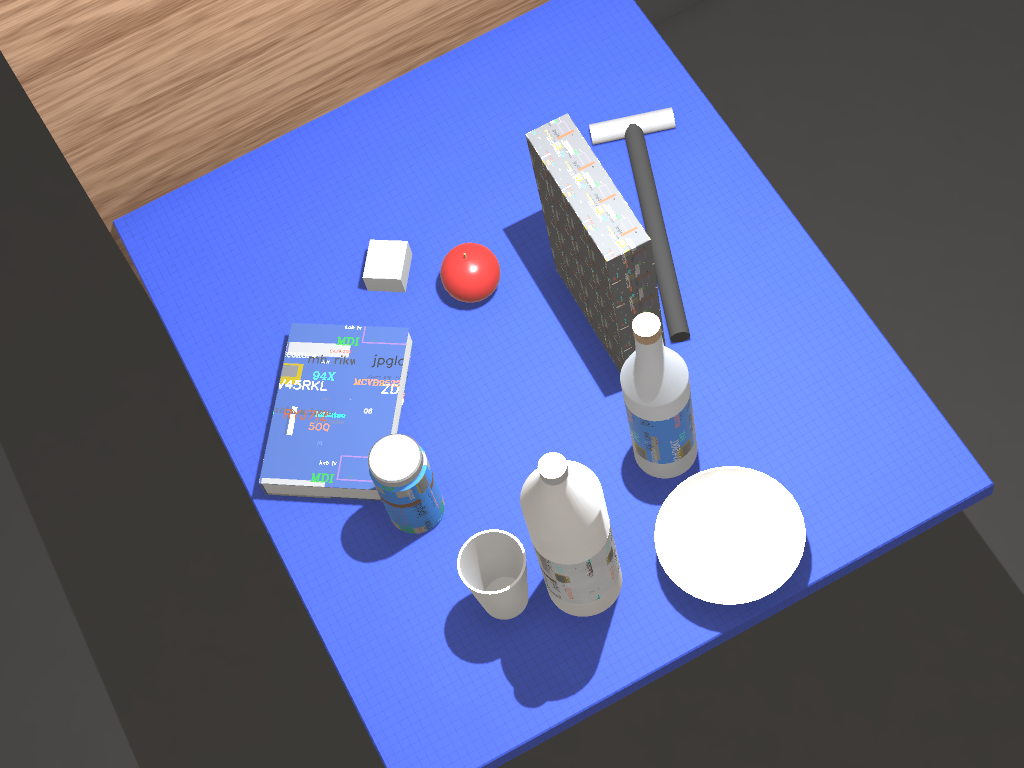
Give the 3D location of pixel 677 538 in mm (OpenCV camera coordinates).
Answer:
(191, 179, 2188)

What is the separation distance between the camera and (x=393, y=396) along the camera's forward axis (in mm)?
2310

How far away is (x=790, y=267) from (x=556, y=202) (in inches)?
14.02

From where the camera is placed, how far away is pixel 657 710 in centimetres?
277.8

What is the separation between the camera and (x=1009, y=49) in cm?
324.2

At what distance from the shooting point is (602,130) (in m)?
2.463

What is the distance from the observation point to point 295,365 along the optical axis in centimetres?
235.0

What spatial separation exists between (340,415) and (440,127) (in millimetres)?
458

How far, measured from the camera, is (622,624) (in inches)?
85.24

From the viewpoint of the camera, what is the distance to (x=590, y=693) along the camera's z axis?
2.132 m

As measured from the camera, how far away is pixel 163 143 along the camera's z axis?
2464 mm

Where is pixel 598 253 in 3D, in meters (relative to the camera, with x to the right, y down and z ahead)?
(0.095, -0.143, 2.074)

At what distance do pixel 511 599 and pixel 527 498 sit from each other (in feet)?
0.627

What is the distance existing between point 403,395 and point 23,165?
1.374m

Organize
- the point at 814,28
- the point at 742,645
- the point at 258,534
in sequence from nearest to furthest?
the point at 742,645, the point at 258,534, the point at 814,28

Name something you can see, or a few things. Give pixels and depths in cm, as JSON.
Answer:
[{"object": "bowl", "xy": [729, 535], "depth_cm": 219.4}, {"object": "cup", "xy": [495, 571], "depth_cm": 219.6}]

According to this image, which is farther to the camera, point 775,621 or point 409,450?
point 775,621

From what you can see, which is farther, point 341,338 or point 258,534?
point 258,534
